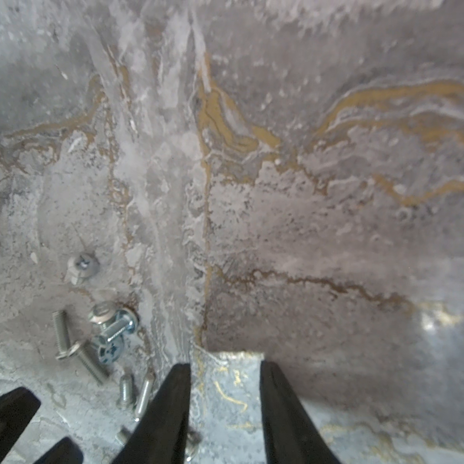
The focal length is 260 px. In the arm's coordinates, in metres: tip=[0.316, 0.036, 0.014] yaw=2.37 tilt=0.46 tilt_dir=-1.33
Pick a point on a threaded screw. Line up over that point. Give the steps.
Threaded screw: pixel (142, 398)
Spot straight below the gripper: (235, 363)
Gap right in the image ≈ -0.045 m
Gap up in the image ≈ -0.031 m
Image right, in the arm's axes = (cos(yaw), sin(yaw)) = (cos(2.37), sin(2.37)) = (-0.717, 0.697)
Image up, in the arm's axes = (-sin(yaw), cos(yaw)) = (-0.697, -0.717)
Move = gap right × image right + gap up × image up = -0.045 × (-0.717, 0.697) + (-0.031) × (-0.697, -0.717) = (0.054, -0.009) m
New position = tip + move = (0.316, 0.036) + (0.054, -0.009) = (0.370, 0.027) m
Length of the move = √(0.054² + (-0.009)²) = 0.055 m
Lined up already (within 0.02 m)? 0.055 ≥ 0.02, so no
